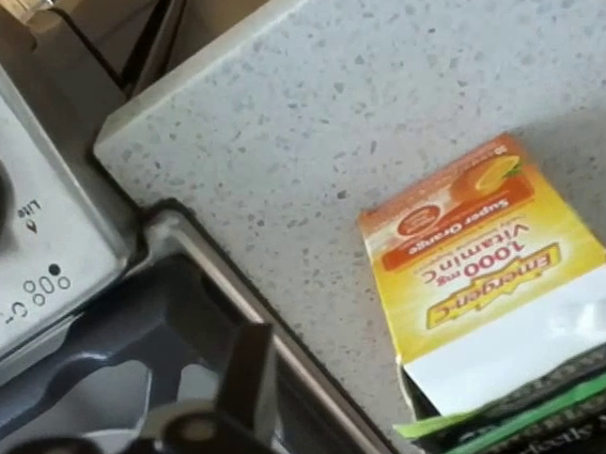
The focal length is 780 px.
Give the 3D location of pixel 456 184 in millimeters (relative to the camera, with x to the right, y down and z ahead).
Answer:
(57, -16, 289)

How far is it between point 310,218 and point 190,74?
0.071 meters

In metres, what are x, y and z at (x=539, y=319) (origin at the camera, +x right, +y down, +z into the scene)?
(0.063, 0.025, 0.206)

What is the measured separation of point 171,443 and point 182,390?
0.197 meters

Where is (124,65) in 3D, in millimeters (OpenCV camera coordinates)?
(-91, -82, 412)

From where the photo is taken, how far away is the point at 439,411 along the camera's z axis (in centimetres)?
21.2

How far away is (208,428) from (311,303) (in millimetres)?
215

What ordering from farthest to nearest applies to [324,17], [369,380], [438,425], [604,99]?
[369,380] > [604,99] > [324,17] > [438,425]

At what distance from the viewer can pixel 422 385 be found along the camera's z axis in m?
0.211

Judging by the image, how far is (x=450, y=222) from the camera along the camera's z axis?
0.269 m

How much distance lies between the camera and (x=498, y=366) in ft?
0.662

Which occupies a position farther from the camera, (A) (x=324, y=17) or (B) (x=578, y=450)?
(A) (x=324, y=17)

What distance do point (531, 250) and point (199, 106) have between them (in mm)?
131

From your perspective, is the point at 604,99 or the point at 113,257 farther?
the point at 604,99

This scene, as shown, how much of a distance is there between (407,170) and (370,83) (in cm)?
3.8

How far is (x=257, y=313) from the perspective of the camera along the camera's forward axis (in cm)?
31.7

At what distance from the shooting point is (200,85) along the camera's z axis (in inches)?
11.29

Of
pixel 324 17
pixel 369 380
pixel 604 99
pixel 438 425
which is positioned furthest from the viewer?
pixel 369 380

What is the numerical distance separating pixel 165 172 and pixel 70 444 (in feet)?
0.650

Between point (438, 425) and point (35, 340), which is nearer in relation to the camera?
point (438, 425)

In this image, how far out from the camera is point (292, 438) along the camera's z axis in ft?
1.013

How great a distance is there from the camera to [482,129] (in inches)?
11.88

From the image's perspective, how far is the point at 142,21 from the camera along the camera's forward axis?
50.6cm
